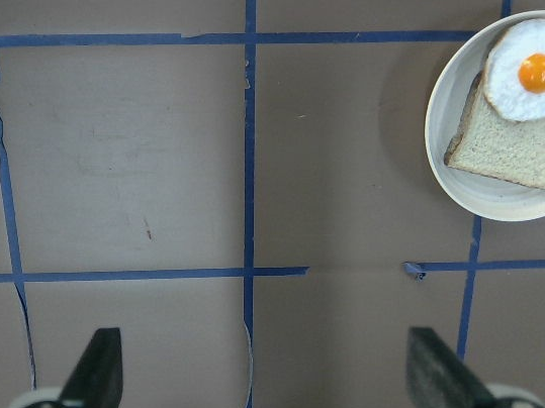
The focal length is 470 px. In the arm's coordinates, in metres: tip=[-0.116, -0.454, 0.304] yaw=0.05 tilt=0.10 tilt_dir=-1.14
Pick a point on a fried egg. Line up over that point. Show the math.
Fried egg: pixel (515, 69)
Spot straight below the gripper: (226, 165)
Gap right in the picture ≈ 0.263 m
Gap up in the picture ≈ 0.087 m
Picture right, in the arm's axes = (cos(yaw), sin(yaw)) = (cos(0.05), sin(0.05)) = (0.999, 0.050)
Picture up, in the arm's axes = (-sin(yaw), cos(yaw)) = (-0.050, 0.999)
Move = gap right × picture right + gap up × picture up = 0.263 × (0.999, 0.050) + 0.087 × (-0.050, 0.999) = (0.258, 0.100) m
Goal = tip + move = (-0.116, -0.454) + (0.258, 0.100) = (0.142, -0.354) m
Length of the move = √(0.258² + 0.100²) = 0.277 m
Lined up before moving (within 0.02 m)? 0.277 ≥ 0.02, so no
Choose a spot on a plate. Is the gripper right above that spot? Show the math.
Plate: pixel (494, 199)
Spot straight below the gripper: (226, 165)
Gap right in the picture ≈ 0.269 m
Gap up in the picture ≈ -0.042 m
Picture right, in the arm's axes = (cos(yaw), sin(yaw)) = (cos(0.05), sin(0.05)) = (0.999, 0.050)
Picture up, in the arm's axes = (-sin(yaw), cos(yaw)) = (-0.050, 0.999)
Move = gap right × picture right + gap up × picture up = 0.269 × (0.999, 0.050) + (-0.042) × (-0.050, 0.999) = (0.271, -0.029) m
Goal = tip + move = (-0.116, -0.454) + (0.271, -0.029) = (0.155, -0.483) m
Length of the move = √(0.271² + (-0.029)²) = 0.273 m
Lined up (within 0.02 m)? 0.273 ≥ 0.02, so no
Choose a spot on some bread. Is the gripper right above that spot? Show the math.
Bread: pixel (494, 146)
Spot straight below the gripper: (226, 165)
Gap right in the picture ≈ 0.257 m
Gap up in the picture ≈ 0.014 m
Picture right, in the arm's axes = (cos(yaw), sin(yaw)) = (cos(0.05), sin(0.05)) = (0.999, 0.050)
Picture up, in the arm's axes = (-sin(yaw), cos(yaw)) = (-0.050, 0.999)
Move = gap right × picture right + gap up × picture up = 0.257 × (0.999, 0.050) + 0.014 × (-0.050, 0.999) = (0.256, 0.027) m
Goal = tip + move = (-0.116, -0.454) + (0.256, 0.027) = (0.140, -0.427) m
Length of the move = √(0.256² + 0.027²) = 0.257 m
Lined up (within 0.02 m)? 0.257 ≥ 0.02, so no
